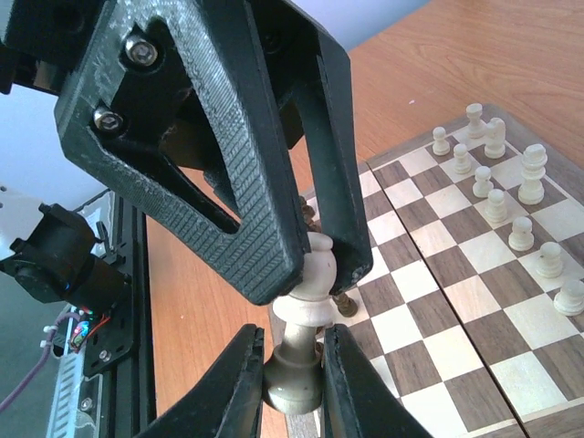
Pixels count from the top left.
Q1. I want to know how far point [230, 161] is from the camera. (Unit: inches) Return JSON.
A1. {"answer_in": 2.9}

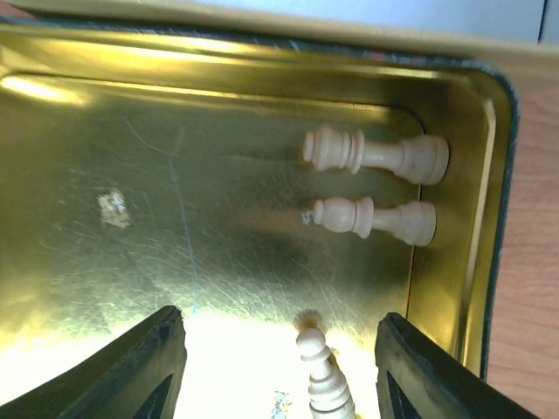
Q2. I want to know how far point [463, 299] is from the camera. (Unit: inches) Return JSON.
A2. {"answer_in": 3.9}

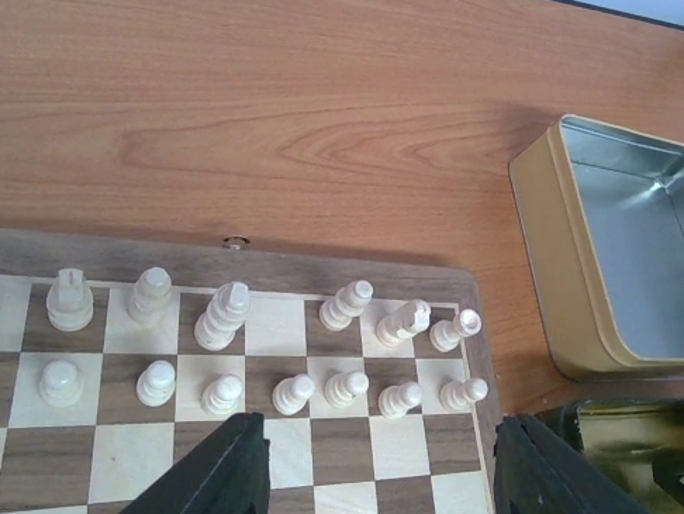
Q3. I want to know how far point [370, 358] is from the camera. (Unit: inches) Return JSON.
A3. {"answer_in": 11.3}

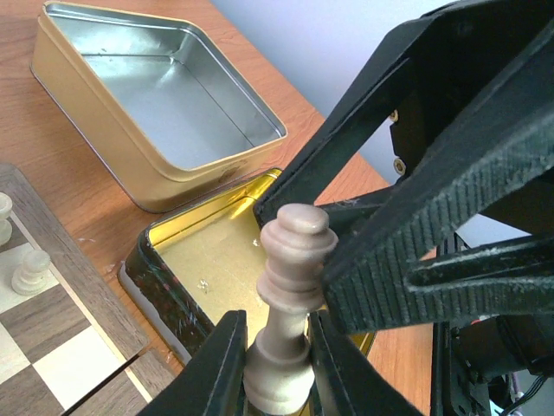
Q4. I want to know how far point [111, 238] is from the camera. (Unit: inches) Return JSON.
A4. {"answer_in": 9.7}

